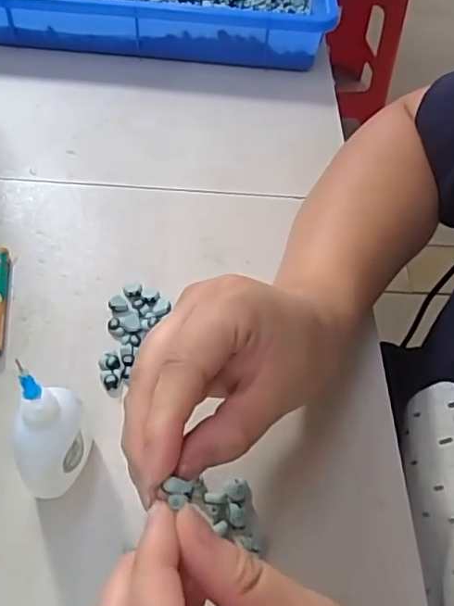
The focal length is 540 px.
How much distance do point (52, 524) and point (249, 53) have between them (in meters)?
0.43

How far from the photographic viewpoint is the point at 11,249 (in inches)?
14.86

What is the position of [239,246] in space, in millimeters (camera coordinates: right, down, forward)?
(9, -42, 394)

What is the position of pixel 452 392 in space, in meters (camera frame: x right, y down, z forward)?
(0.117, 0.044, 0.303)

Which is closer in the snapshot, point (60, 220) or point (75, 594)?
point (75, 594)

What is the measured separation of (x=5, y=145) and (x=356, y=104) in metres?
1.33

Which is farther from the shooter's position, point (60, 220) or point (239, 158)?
point (239, 158)

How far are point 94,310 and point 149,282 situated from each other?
4.1 cm

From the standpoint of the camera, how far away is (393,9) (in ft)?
4.45

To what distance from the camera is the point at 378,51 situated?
148.5 centimetres

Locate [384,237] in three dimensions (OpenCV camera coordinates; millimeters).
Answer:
(89, -39, 313)

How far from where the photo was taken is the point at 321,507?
31.0 cm

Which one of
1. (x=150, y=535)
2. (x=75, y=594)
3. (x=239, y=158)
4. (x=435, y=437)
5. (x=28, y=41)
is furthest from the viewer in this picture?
(x=28, y=41)

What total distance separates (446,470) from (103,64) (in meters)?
0.44

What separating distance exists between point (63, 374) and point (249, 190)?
0.20 m

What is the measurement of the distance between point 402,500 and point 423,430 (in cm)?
3.8

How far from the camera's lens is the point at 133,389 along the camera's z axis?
220mm

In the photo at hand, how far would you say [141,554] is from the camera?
18.2cm

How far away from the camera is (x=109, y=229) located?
0.39m

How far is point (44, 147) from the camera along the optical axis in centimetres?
43.1

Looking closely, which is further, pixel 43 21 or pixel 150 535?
pixel 43 21

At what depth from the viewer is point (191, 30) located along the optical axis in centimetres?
47.4

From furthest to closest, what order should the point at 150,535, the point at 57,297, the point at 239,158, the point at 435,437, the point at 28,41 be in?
the point at 28,41
the point at 239,158
the point at 57,297
the point at 435,437
the point at 150,535
